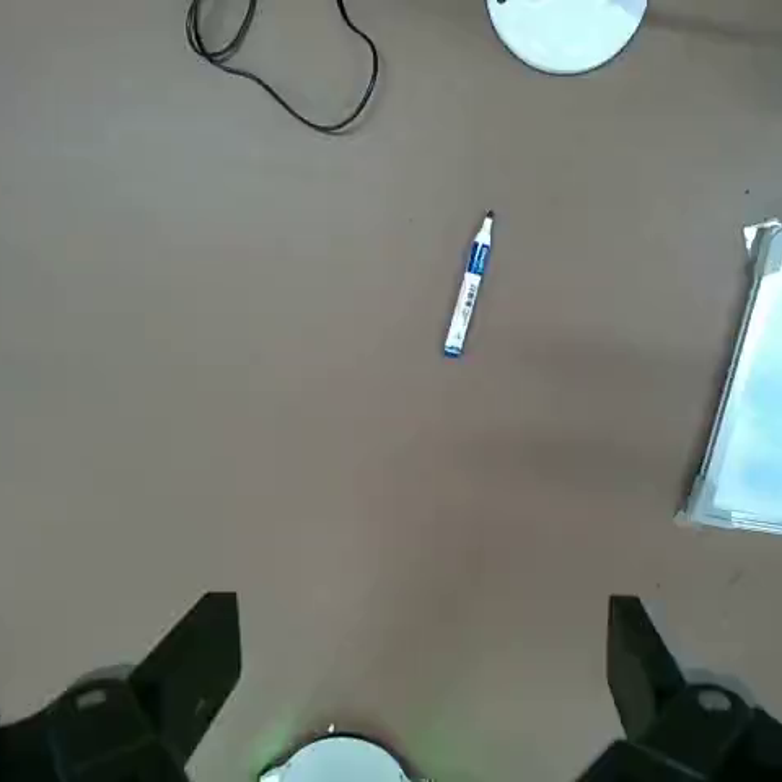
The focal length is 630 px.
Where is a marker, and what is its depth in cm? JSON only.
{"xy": [481, 245], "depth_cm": 57.4}
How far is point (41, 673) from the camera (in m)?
0.663
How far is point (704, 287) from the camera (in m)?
0.599
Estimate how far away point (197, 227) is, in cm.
56.9
